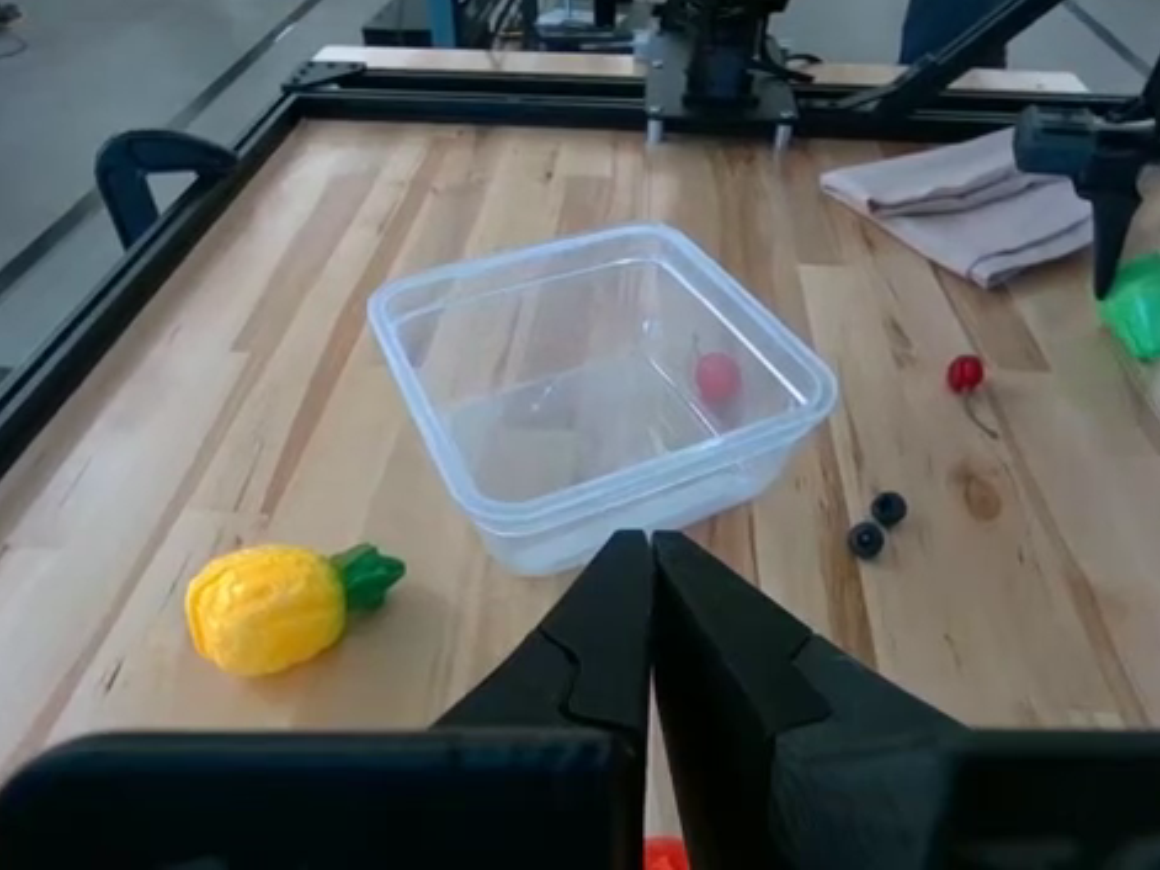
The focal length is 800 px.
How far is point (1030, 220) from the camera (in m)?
0.54
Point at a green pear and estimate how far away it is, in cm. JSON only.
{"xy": [1148, 309], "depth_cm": 43.5}
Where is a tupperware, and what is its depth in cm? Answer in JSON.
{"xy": [535, 262], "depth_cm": 41.3}
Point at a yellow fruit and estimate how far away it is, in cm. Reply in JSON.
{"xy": [269, 605], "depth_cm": 28.9}
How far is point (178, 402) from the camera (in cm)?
42.5
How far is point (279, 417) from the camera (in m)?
0.42
